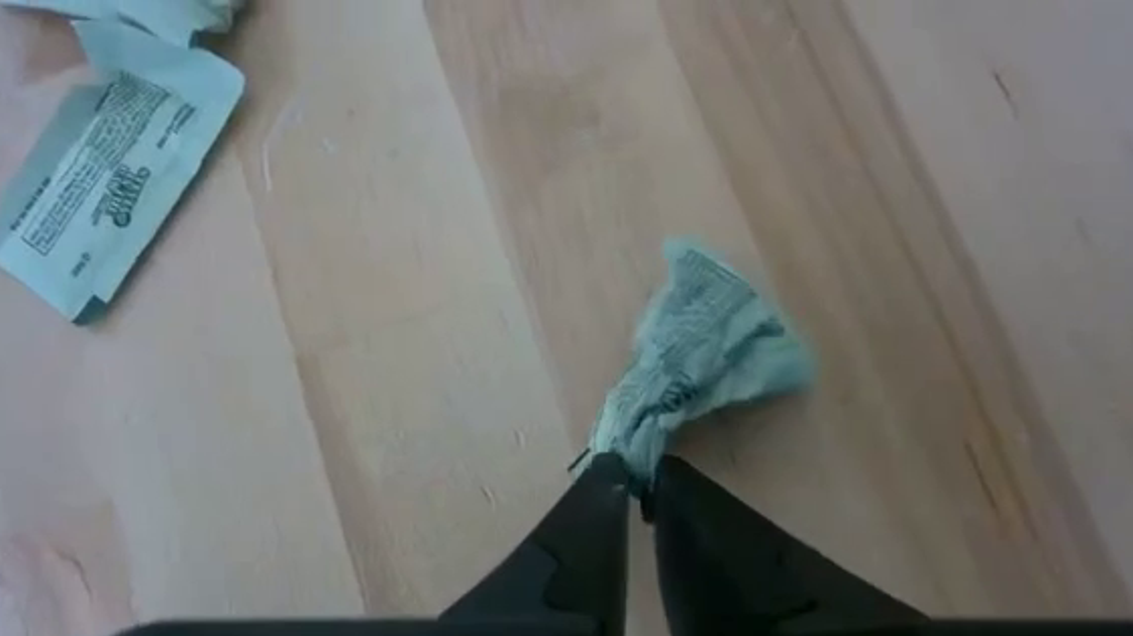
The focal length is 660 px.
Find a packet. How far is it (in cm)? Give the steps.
Position in the image: (128, 138)
Opposite edges: (38, 296), (164, 43)
Size in pixels = sqrt((164 - 38)^2 + (296 - 43)^2) = 283 px
Real size: about 5.8 cm
Distance from the camera = focal length * real size / size in pixels = 660 * 5.8 / 283 = 13.5 cm
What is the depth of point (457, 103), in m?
0.129
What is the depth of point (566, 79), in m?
0.127
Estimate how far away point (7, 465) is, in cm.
13.0
